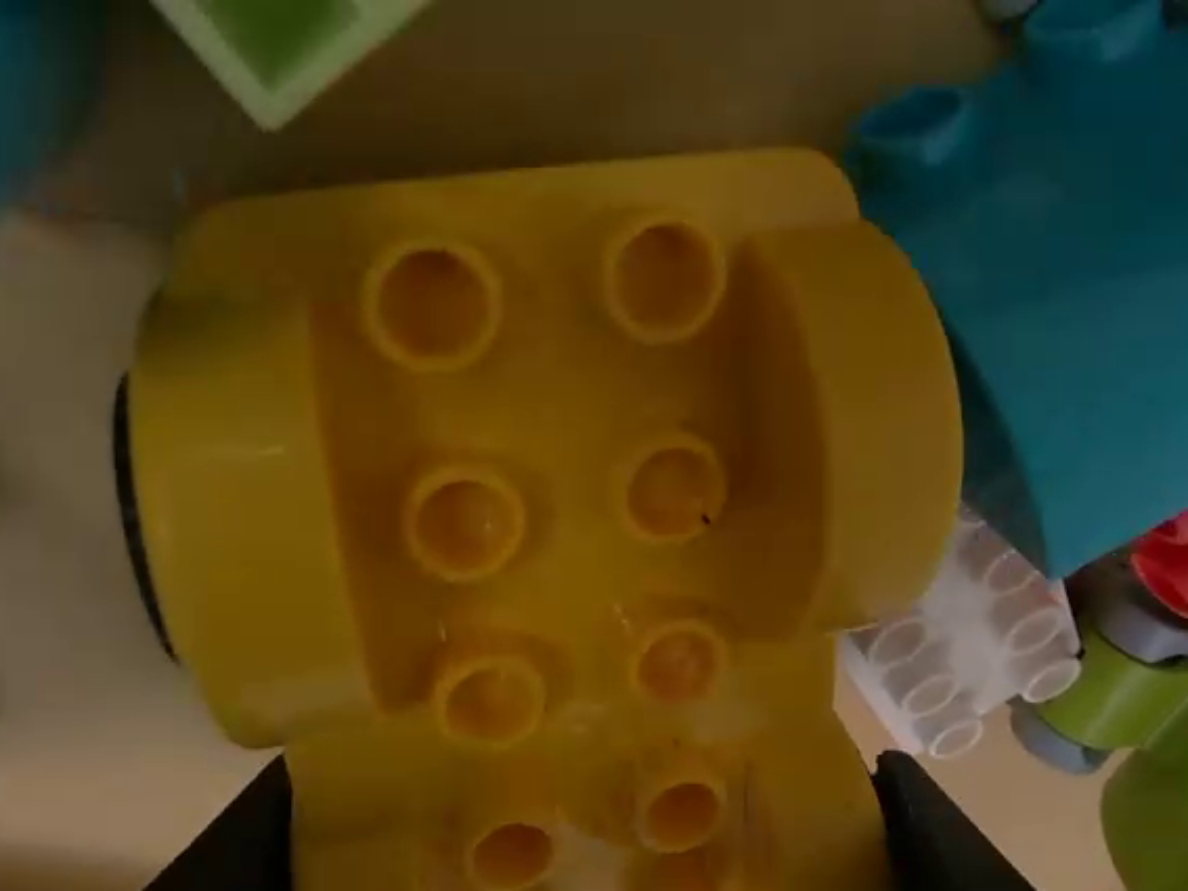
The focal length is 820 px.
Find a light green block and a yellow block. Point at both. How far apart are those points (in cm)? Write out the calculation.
Light green block: at (275, 53), depth ≈ 4.0 cm
Yellow block: at (526, 466), depth ≈ 6.2 cm
Offset across the image ≈ 2.2 cm
Depth offset = 6.2 - 4.0 = 2.2 cm
Total distance = √(offset across the image² + depth offset²) = √(2.2² + 2.2²) = 3.1 cm
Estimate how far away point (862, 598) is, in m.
0.062
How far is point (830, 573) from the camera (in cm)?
6.0
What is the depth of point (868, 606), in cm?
6.3
